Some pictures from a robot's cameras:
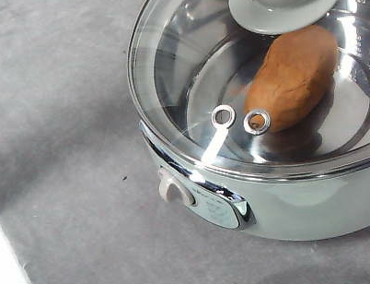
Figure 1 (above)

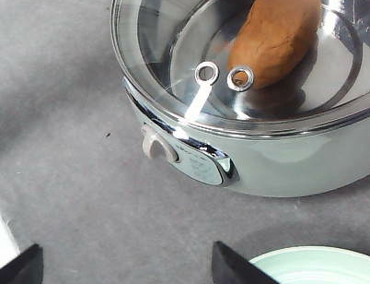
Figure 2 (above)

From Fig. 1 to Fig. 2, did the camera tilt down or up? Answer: Down
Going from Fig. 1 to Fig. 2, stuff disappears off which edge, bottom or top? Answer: Top
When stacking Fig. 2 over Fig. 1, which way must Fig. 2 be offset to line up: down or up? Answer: Down
